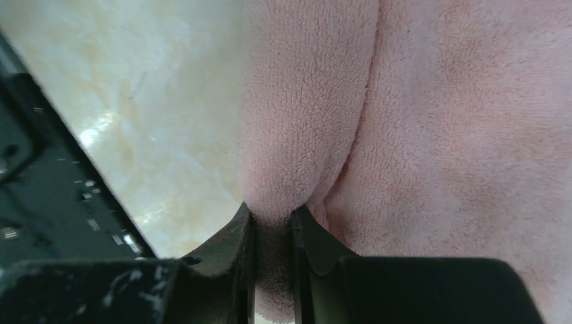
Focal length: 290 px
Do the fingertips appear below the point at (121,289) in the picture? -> Nope.
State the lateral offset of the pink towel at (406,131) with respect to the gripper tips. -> Best guess: 6.1 cm right.
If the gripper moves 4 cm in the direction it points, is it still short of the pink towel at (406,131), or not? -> nope
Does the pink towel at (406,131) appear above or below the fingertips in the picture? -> The pink towel at (406,131) appears above the fingertips in the picture.
